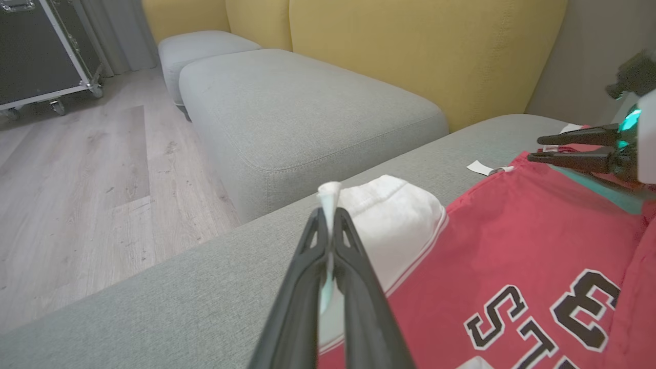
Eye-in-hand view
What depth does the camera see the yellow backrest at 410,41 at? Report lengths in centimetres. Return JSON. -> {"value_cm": 72.8}
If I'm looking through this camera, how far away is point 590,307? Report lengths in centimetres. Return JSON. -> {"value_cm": 18.9}
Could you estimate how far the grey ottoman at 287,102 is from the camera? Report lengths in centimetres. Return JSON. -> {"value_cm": 63.4}
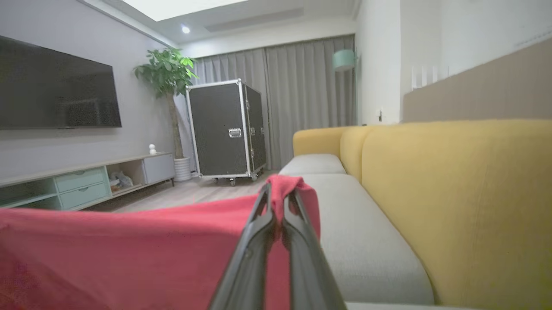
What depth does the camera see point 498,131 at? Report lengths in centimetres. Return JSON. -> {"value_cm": 41.6}
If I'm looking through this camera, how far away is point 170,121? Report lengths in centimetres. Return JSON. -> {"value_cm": 339.8}
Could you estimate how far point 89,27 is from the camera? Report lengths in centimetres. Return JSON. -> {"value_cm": 217.8}
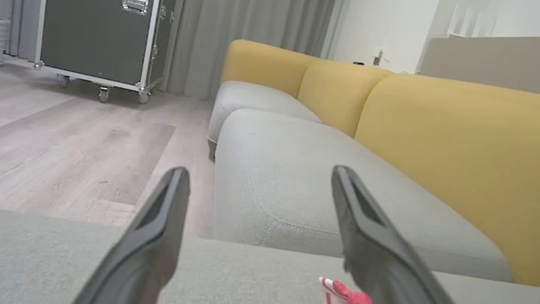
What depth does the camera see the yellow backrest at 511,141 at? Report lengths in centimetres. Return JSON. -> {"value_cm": 87.4}
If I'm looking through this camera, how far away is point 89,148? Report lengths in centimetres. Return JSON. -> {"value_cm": 160.2}
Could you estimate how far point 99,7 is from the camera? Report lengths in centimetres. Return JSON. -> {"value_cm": 227.4}
